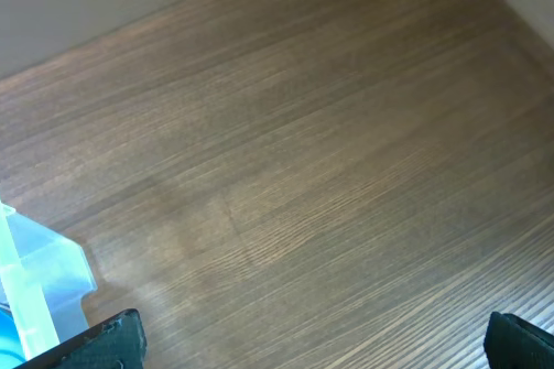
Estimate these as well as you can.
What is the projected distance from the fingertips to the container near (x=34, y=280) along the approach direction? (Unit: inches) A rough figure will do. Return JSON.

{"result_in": 5}

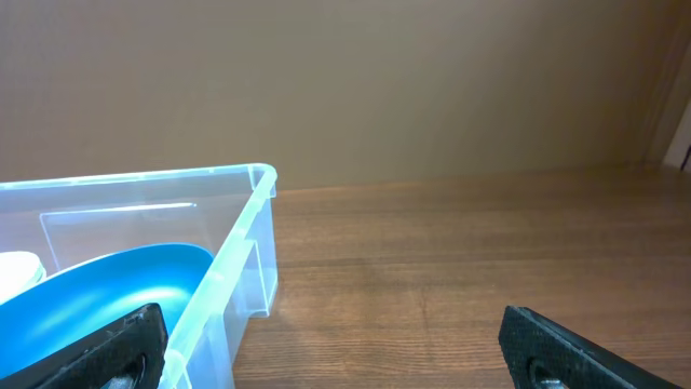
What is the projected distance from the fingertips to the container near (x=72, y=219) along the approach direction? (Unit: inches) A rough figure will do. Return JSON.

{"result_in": 11}

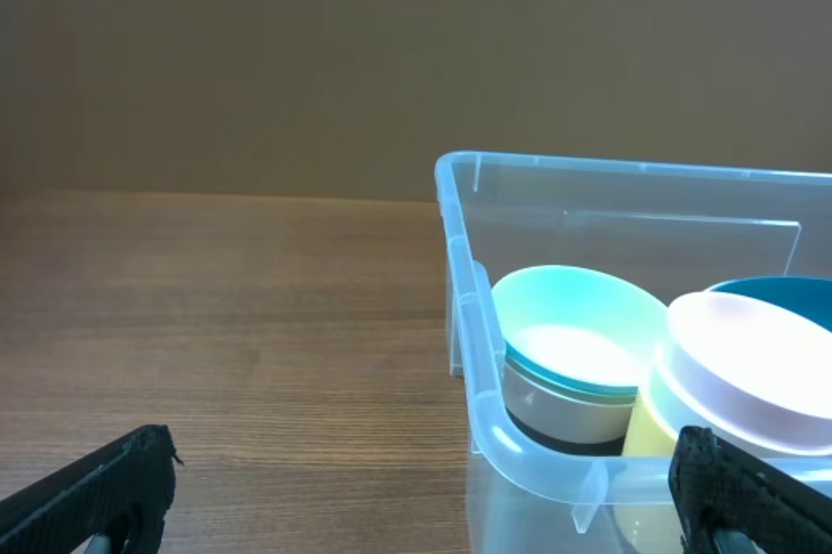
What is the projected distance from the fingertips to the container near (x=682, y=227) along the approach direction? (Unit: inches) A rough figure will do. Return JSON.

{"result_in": 12}

